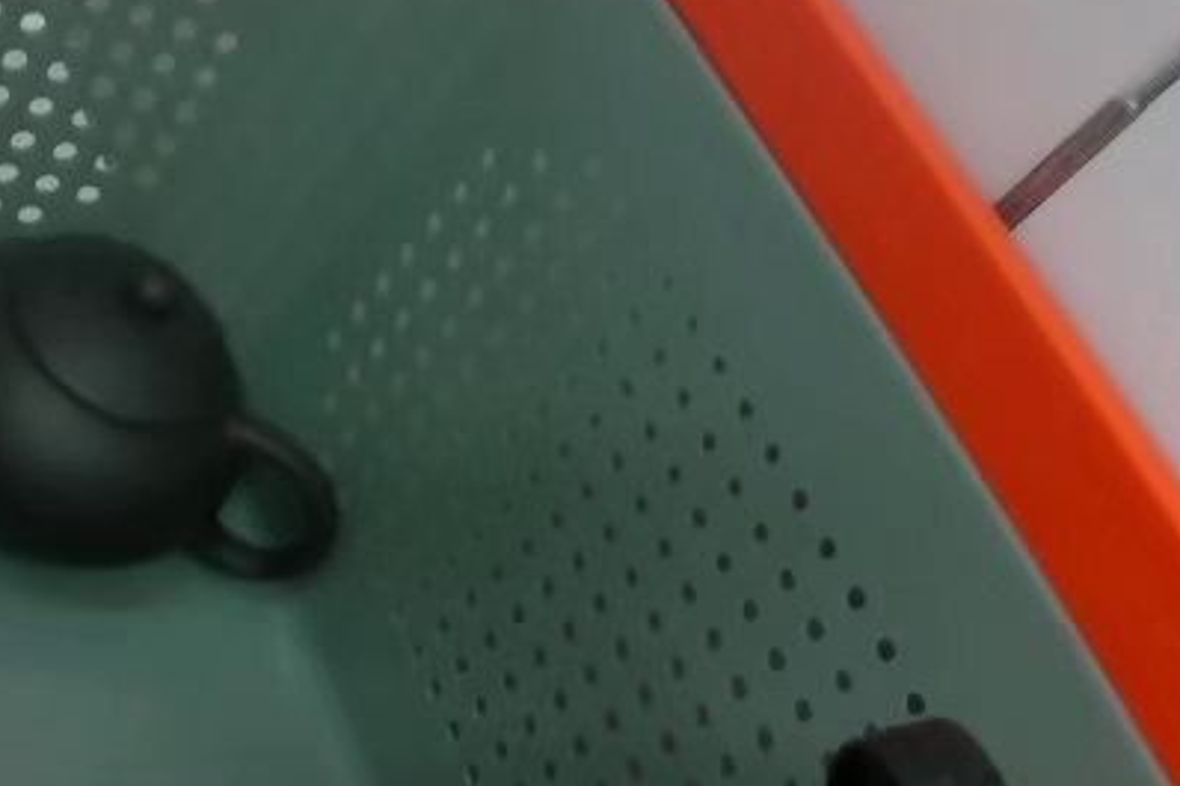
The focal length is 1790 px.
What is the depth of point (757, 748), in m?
0.313
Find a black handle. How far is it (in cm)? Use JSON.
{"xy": [253, 562], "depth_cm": 39.9}
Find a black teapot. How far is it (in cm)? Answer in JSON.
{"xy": [69, 401], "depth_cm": 36.1}
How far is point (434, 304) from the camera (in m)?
0.385
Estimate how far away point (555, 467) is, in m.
0.354
